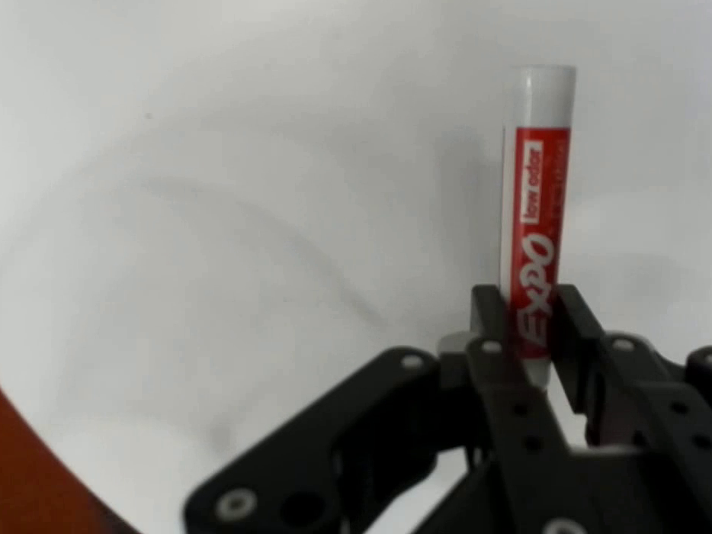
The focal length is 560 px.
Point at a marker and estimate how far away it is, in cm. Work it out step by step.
Position in the image: (540, 184)
Opposite edges: (501, 223), (561, 228)
Size in the image = √((561 − 501)² + (228 − 223)²) = 60 px
Actual size ≈ 1.6 cm
Depth = focal length × actual size / size in the image = 560 × 1.6 / 60 = 14.9 cm
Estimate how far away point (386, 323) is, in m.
0.253
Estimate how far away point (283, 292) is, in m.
0.246
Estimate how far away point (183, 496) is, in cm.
28.1
